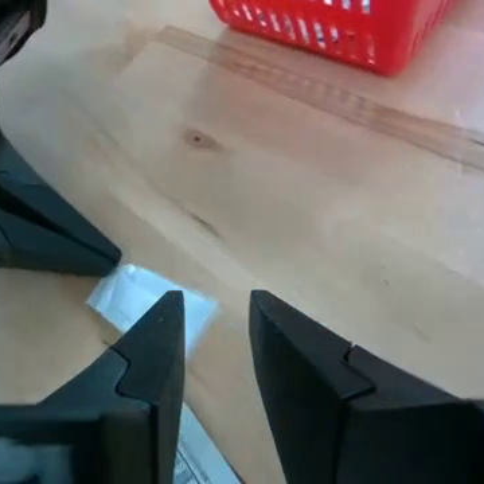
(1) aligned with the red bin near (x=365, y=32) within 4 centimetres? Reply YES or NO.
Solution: NO
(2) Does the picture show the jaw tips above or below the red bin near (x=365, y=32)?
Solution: below
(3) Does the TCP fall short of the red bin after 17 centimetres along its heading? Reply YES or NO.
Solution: NO
